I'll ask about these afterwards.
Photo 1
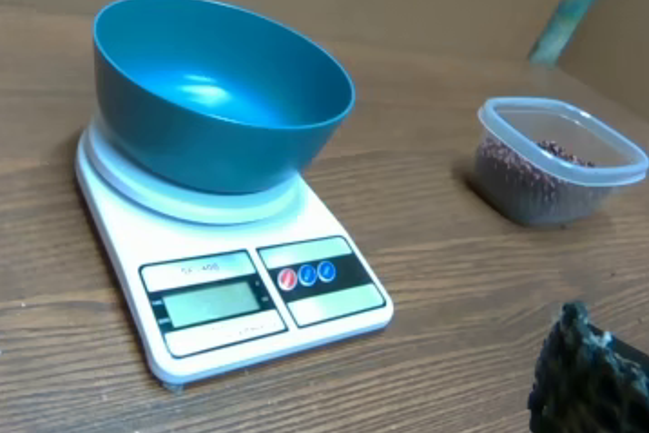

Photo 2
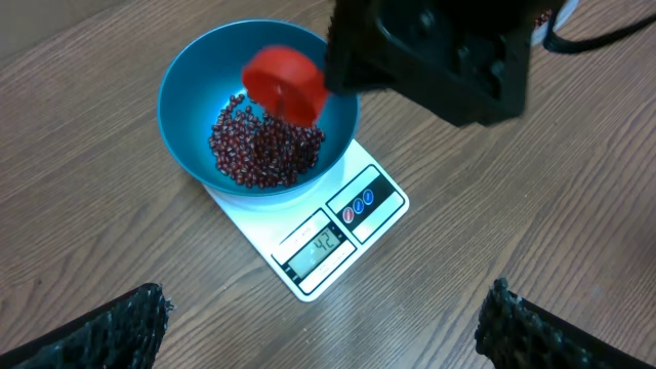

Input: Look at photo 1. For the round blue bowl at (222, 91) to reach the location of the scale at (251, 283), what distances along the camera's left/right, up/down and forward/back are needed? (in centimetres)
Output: Right: 2.6 centimeters, down: 11.5 centimeters and back: 12.1 centimeters
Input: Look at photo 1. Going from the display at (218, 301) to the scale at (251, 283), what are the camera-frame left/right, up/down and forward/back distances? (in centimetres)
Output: Right: 1.6 centimeters, up: 0.5 centimeters and forward: 1.7 centimeters
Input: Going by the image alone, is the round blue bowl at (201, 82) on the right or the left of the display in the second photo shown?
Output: Left
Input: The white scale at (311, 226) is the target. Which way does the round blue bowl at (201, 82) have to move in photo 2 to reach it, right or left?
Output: Right
